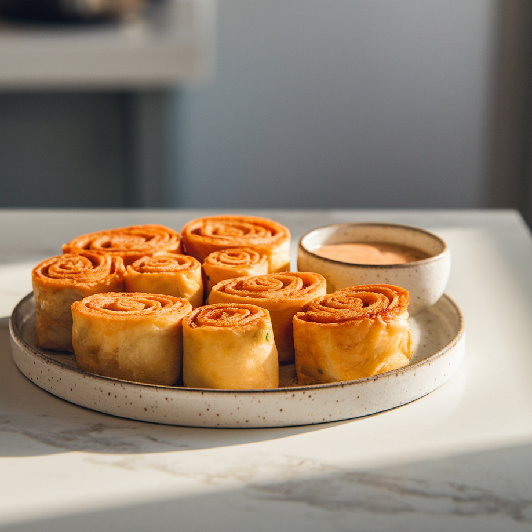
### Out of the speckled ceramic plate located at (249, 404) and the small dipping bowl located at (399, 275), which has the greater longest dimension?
The speckled ceramic plate.

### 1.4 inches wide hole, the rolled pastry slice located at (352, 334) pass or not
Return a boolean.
False

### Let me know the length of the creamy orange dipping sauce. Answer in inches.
2.9 inches.

